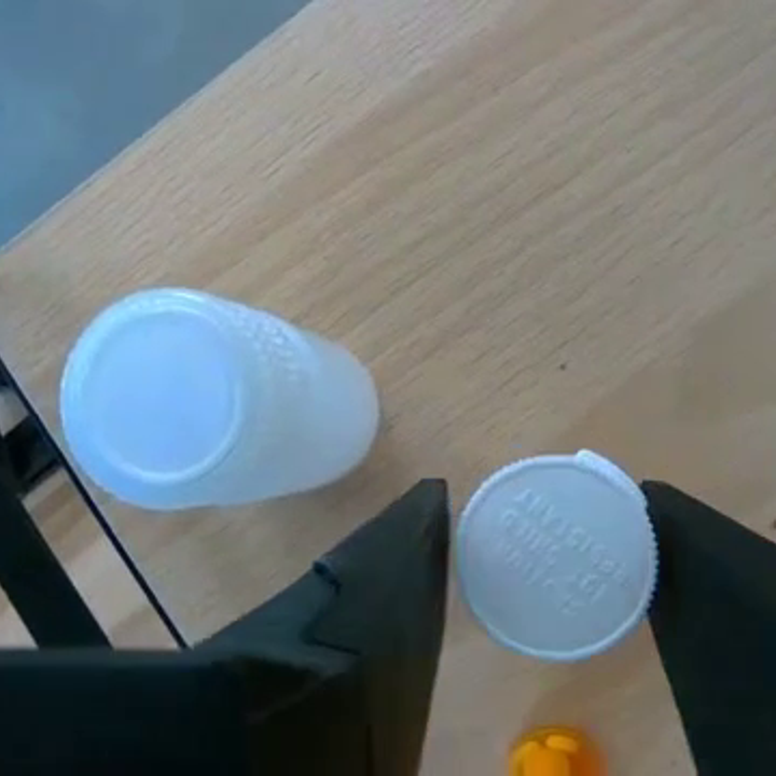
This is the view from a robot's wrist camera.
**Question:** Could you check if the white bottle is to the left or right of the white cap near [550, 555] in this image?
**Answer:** Left

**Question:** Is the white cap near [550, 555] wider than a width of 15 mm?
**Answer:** Yes

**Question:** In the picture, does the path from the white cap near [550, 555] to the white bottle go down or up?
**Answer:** Up

